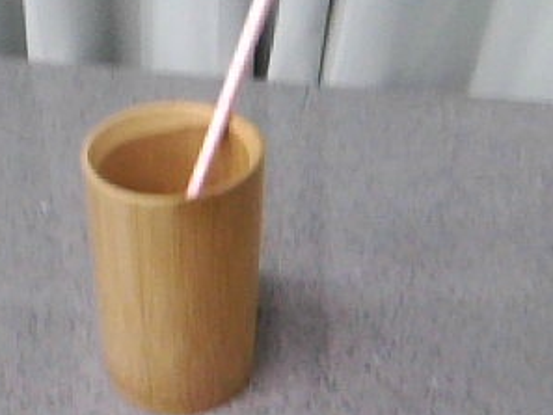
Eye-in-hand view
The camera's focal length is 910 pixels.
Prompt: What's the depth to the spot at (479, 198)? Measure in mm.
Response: roughly 620 millimeters

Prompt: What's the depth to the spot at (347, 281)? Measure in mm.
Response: roughly 539 millimeters

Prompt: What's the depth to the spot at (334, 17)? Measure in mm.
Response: roughly 721 millimeters

